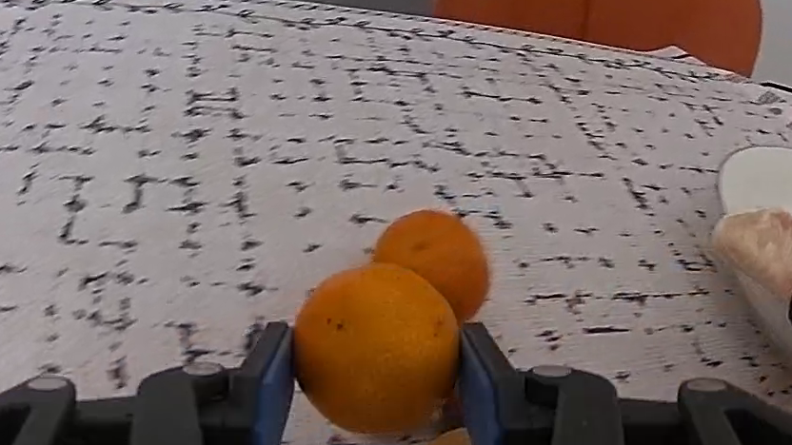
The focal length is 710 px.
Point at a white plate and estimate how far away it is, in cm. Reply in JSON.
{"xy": [759, 178], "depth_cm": 33.9}
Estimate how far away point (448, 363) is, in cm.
13.8
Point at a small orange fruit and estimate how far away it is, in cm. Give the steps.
Pixel: (373, 337)
Edge pixels: (376, 264), (376, 433)
Size in the image = 433 − 264 = 169 px
Actual size ≈ 3.5 cm
Depth = focal length × actual size ÷ size in the image = 710 × 3.5 ÷ 169 = 14.7 cm
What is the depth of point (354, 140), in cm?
33.4
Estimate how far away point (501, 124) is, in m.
0.384
